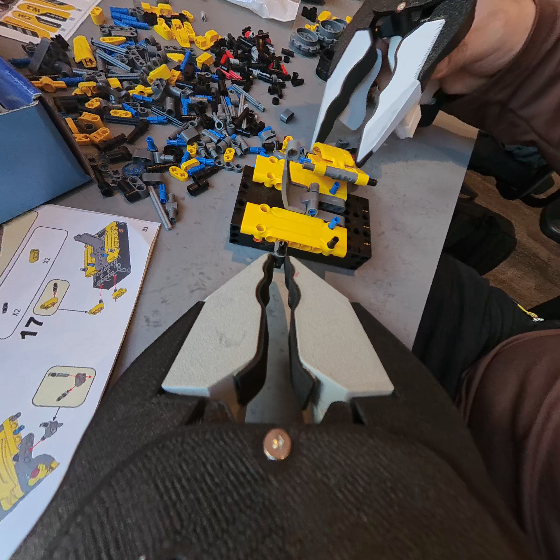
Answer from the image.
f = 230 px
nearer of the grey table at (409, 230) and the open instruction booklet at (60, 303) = open instruction booklet
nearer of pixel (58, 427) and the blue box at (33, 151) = pixel (58, 427)
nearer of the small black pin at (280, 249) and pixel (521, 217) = small black pin at (280, 249)
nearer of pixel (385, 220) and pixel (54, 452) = pixel (54, 452)
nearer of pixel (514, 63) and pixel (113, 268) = pixel (113, 268)
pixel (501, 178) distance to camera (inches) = 32.0
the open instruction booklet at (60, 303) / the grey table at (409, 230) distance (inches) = 10.8
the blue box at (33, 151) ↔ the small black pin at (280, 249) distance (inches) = 5.8
